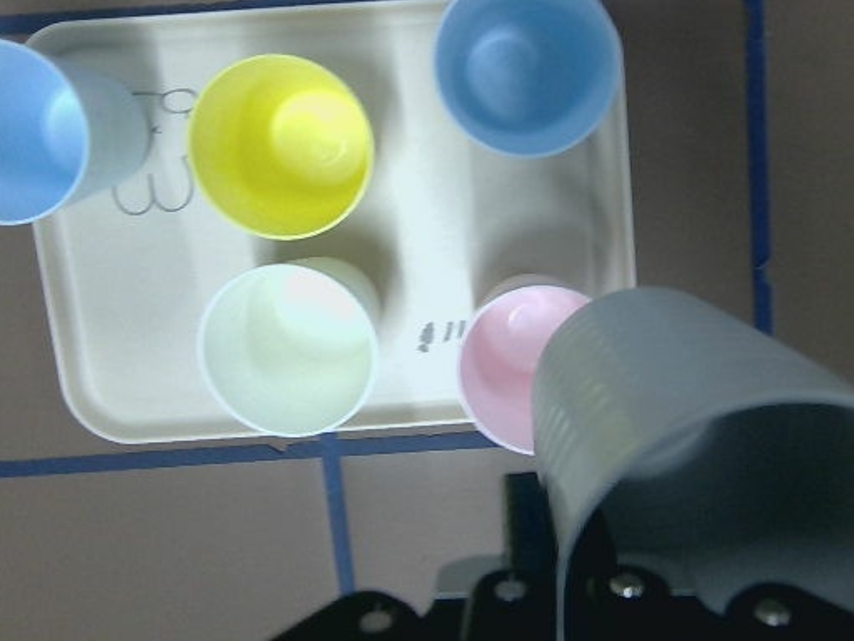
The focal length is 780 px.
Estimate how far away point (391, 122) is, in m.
0.390
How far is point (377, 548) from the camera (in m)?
0.438
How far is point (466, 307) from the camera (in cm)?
40.8
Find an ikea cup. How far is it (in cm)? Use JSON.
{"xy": [527, 52], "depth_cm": 36.5}
